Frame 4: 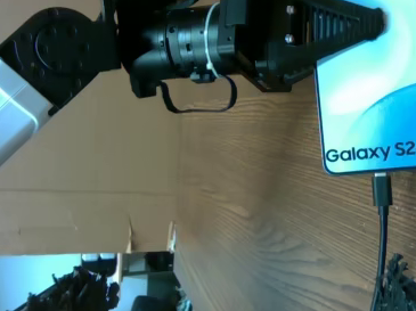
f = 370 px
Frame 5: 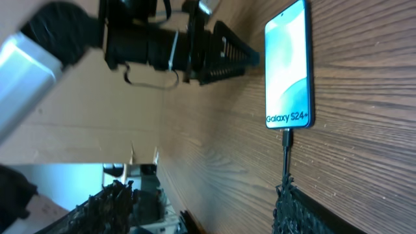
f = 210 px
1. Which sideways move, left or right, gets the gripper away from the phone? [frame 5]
left
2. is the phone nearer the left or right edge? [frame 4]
right
